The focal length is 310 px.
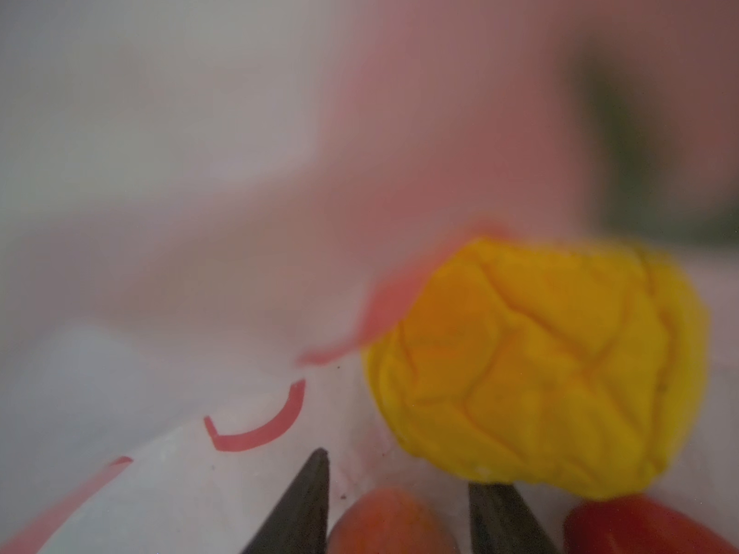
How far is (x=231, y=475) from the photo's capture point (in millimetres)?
119

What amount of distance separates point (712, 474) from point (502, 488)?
57 mm

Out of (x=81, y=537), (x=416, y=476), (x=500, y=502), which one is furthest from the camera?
(x=81, y=537)

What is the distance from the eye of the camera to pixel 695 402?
0.237ft

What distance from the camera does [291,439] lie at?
0.11m

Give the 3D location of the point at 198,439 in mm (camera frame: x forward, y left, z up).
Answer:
(127, 69, -62)

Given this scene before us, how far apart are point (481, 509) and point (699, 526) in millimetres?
58

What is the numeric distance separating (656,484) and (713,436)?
19 millimetres

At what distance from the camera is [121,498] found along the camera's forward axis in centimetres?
13.4

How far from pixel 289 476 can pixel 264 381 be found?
1.32 inches

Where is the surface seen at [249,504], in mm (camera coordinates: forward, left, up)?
(114, 44, -79)

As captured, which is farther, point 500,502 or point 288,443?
point 288,443

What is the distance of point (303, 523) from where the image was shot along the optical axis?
0.217ft

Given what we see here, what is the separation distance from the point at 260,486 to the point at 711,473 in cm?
13.7

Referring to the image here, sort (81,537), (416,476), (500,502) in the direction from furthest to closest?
(81,537), (416,476), (500,502)

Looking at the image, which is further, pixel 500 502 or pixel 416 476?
pixel 416 476

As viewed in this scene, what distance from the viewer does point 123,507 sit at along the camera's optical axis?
13.3cm

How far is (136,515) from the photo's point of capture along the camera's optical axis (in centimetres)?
13.0

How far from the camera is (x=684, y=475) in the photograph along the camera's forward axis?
3.01 inches

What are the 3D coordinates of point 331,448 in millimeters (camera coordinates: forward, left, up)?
(108, 13, -57)

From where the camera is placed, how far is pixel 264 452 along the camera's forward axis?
116mm

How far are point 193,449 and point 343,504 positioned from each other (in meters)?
0.07
